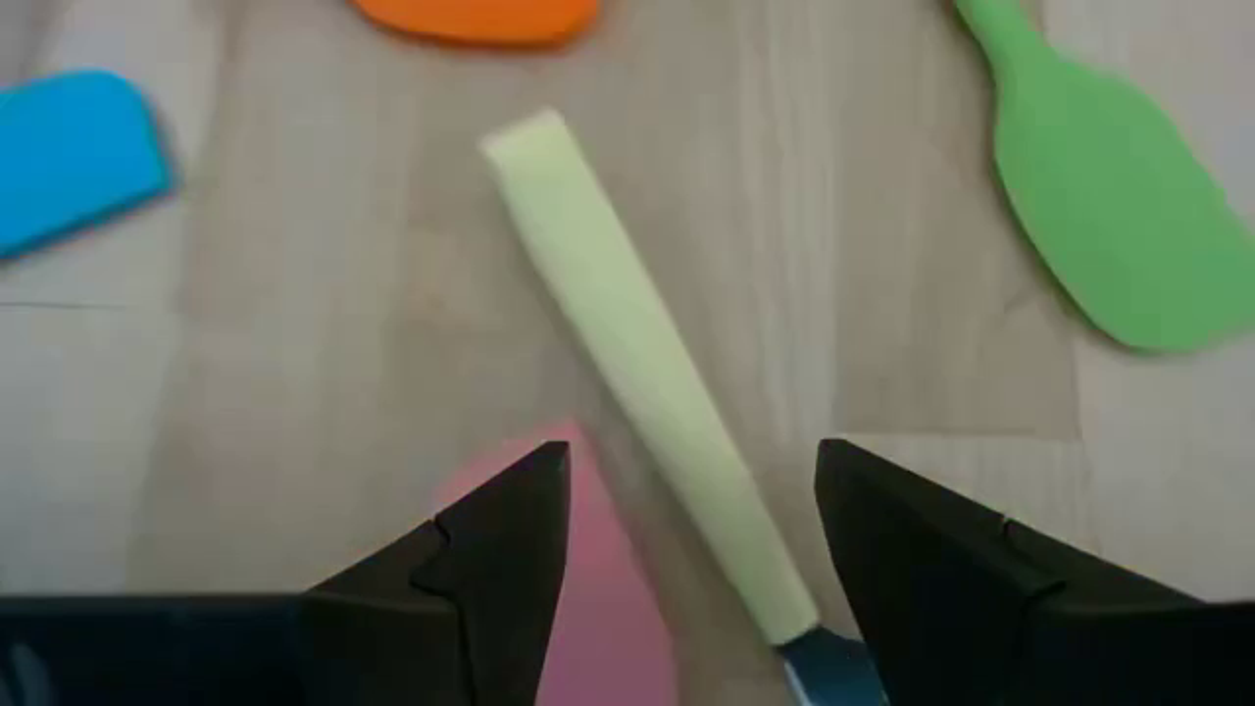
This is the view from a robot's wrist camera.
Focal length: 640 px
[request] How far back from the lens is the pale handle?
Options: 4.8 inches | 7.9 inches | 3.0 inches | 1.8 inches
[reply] 4.8 inches
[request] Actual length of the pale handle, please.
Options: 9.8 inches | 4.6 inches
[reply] 4.6 inches
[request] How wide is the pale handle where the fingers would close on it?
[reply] 0.7 inches
